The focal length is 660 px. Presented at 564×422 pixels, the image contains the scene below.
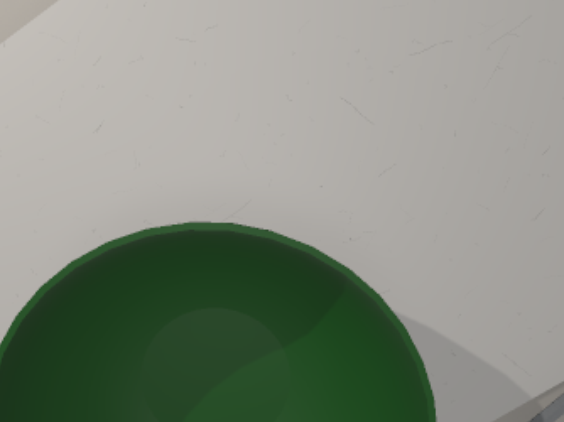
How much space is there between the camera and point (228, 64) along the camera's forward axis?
31.3 centimetres

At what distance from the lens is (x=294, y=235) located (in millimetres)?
329

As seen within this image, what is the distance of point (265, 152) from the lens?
1.053ft

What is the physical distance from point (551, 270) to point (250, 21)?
0.19 m

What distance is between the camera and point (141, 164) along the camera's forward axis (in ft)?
1.05

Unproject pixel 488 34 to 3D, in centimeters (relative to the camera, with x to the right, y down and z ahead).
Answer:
(9.6, -8.2, 31.7)

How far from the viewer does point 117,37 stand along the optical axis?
1.011ft

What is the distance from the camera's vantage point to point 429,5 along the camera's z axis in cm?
31.3

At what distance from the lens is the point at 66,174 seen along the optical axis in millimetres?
318

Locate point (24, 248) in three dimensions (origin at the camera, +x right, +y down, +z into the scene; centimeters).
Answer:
(-13.1, 1.9, 32.3)

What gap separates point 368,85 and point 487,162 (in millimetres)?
69

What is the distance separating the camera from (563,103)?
0.32 m
